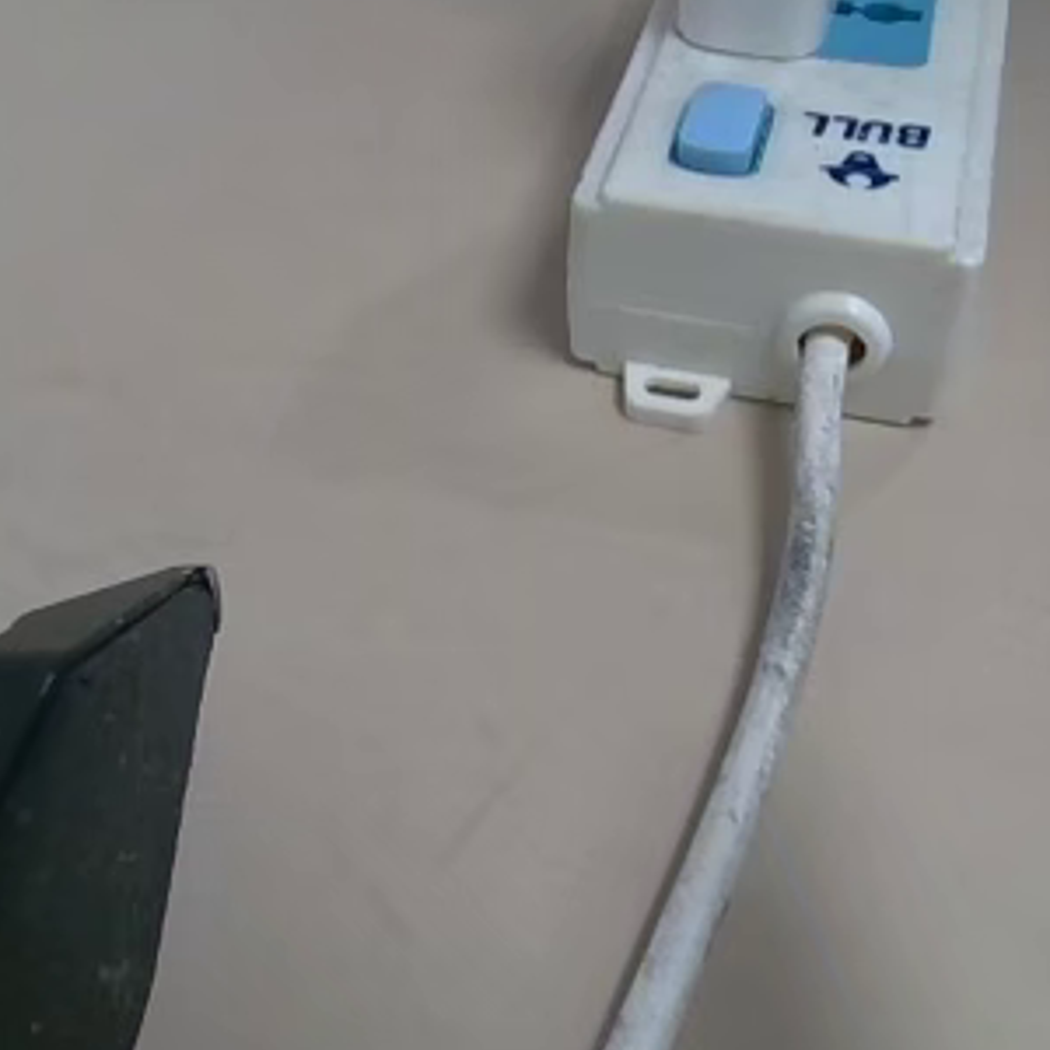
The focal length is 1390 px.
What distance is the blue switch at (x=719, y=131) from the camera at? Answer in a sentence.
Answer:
In camera coordinates, the blue switch at (x=719, y=131) has a depth of 19 cm.
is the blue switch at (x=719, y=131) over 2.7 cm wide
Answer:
no
